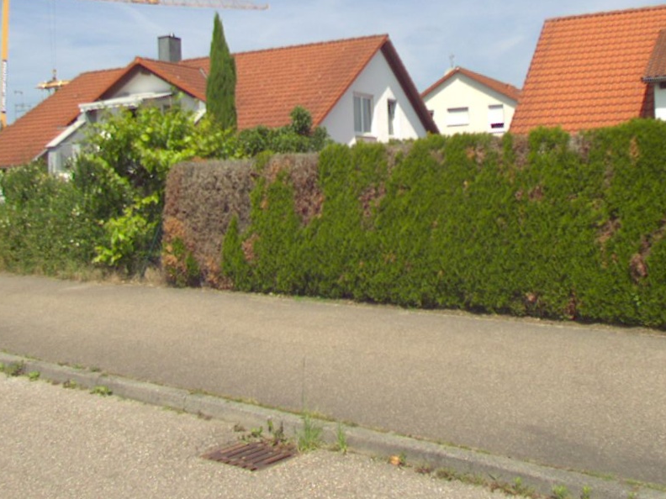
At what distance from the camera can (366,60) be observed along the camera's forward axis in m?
25.9

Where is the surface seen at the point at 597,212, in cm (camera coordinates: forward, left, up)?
(758, -234, 33)

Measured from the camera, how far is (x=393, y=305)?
896 cm

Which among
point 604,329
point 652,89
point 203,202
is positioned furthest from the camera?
point 652,89

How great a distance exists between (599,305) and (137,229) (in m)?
6.55

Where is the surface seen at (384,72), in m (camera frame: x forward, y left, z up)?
(27.90, -1.72, 5.76)

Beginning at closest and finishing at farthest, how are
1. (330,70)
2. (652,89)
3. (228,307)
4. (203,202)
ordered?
(228,307), (203,202), (652,89), (330,70)

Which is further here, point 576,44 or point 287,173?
point 576,44

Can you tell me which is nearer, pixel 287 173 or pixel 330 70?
pixel 287 173

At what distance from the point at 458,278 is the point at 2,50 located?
52860 millimetres

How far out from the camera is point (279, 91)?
1002 inches

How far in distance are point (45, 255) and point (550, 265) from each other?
817 cm

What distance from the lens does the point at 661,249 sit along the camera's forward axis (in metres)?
7.25

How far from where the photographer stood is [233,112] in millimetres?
19397

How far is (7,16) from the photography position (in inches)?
2131

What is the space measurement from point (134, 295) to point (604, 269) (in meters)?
5.79

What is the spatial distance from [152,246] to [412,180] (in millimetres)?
4514

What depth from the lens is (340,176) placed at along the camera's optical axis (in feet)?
30.9

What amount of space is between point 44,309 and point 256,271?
252 centimetres

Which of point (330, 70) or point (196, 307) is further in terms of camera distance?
point (330, 70)

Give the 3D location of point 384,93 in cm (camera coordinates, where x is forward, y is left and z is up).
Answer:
(2791, -172, 509)

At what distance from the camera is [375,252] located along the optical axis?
29.8ft

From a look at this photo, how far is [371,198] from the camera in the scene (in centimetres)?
911
